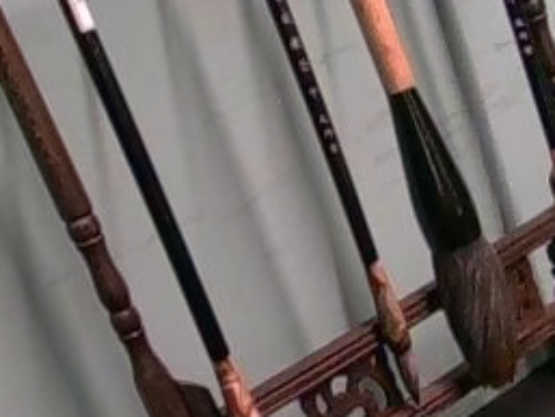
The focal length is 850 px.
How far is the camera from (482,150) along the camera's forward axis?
55.7 cm

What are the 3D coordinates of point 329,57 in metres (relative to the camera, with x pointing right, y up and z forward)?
(0.029, 0.086, 0.495)

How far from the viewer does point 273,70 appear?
47.5 cm

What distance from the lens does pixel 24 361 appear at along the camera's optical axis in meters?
0.404

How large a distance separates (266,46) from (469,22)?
14.6cm

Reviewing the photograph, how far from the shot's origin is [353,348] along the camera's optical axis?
15.85 inches

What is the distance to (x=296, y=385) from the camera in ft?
1.286

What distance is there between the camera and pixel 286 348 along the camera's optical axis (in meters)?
0.494

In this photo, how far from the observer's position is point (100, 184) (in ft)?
1.417

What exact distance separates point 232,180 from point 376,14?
0.121 meters

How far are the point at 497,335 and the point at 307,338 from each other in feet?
0.416

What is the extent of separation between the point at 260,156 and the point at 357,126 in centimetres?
7.1

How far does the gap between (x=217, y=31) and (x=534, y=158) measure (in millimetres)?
244

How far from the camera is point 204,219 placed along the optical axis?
465 millimetres

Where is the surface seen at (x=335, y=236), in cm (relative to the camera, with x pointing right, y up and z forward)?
(3.3, -1.7, 50.5)

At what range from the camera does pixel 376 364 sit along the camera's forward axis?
41.3 centimetres

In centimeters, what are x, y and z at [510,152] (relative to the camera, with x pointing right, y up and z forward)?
(15.0, 3.6, 57.1)

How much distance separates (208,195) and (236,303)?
0.213 ft
